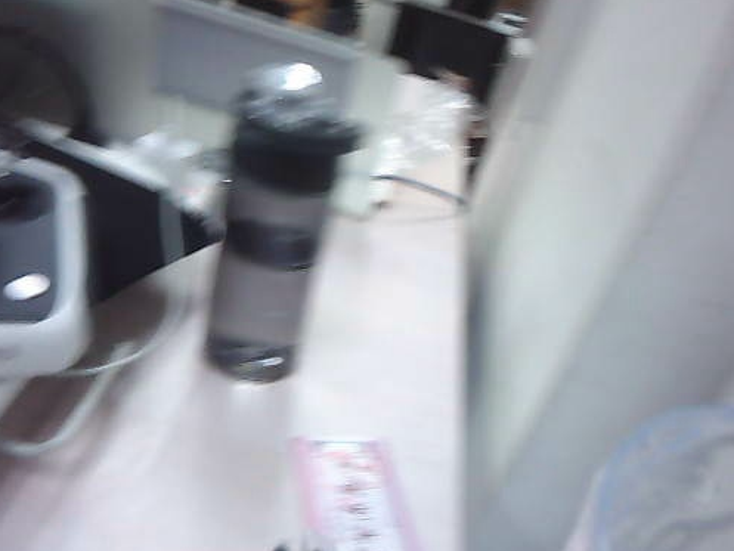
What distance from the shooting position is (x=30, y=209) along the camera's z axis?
1.193ft

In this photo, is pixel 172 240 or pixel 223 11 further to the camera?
pixel 223 11

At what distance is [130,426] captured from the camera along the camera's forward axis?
0.399 metres

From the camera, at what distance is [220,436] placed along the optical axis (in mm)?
411

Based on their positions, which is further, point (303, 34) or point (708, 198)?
point (303, 34)

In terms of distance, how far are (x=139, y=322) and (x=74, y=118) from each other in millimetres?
244

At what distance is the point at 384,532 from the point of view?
1.248 ft

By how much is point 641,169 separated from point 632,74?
0.308ft

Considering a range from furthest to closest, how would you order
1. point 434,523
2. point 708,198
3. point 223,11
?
point 223,11, point 434,523, point 708,198

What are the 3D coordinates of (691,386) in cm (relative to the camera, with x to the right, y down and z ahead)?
(18.8, 6.4, 39.2)

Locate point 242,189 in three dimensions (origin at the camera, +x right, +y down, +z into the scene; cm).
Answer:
(-7.1, -4.9, 38.6)

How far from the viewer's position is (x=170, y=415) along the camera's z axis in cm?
41.4

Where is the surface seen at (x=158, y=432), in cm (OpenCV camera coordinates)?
(-12.6, 9.5, 40.0)

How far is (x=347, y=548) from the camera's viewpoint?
14.37 inches

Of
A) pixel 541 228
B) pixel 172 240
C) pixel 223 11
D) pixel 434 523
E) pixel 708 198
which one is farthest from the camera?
pixel 223 11

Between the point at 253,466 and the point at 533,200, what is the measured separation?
13.83 inches

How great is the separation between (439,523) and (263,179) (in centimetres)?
22.7

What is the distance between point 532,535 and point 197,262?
0.338 metres

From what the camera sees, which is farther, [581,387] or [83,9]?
[83,9]

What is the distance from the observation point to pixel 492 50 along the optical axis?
361.8 centimetres

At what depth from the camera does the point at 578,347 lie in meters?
0.395

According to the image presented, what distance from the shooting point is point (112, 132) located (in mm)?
658

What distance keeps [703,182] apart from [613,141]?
0.108m
